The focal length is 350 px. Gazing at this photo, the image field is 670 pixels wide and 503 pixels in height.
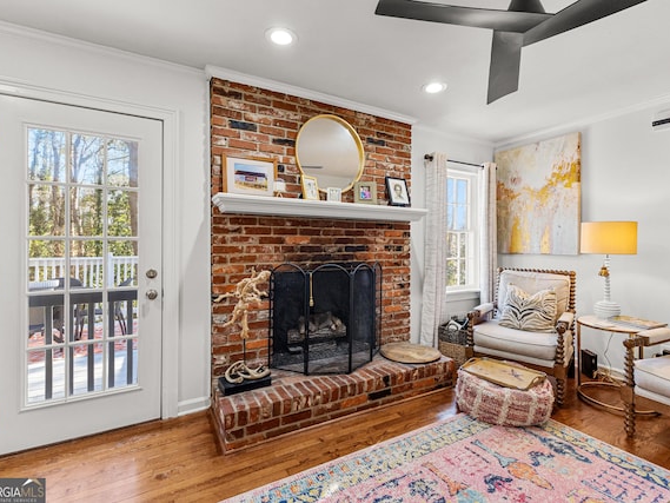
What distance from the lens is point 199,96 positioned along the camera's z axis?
257 cm

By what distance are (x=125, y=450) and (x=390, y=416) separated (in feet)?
5.52

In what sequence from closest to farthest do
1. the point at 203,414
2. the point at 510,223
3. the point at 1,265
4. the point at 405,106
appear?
the point at 1,265, the point at 203,414, the point at 405,106, the point at 510,223

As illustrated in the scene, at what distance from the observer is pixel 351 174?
10.2 ft

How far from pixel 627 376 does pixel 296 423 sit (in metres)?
2.19

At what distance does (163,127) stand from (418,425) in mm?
2706

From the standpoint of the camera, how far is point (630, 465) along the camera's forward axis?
1842 mm

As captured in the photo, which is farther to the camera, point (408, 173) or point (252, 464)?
point (408, 173)

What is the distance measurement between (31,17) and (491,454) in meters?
3.57

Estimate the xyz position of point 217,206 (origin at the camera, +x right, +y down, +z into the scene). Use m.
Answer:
(-0.85, -0.33, 2.55)

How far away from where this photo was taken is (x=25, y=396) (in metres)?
2.13

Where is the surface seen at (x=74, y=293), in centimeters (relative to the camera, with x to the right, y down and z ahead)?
(-164, 27, 225)

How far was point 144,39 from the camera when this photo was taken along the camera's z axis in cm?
217

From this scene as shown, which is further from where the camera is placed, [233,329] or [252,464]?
[233,329]

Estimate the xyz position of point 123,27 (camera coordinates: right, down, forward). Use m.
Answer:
(-1.22, -1.30, 2.05)

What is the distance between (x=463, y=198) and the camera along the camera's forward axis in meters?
4.10

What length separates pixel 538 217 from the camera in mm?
3669

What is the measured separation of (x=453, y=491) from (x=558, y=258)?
9.22ft

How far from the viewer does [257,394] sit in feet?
7.61

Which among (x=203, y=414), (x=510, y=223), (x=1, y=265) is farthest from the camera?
(x=510, y=223)

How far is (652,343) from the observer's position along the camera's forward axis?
224cm

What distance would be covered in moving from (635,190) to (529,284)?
47.8 inches
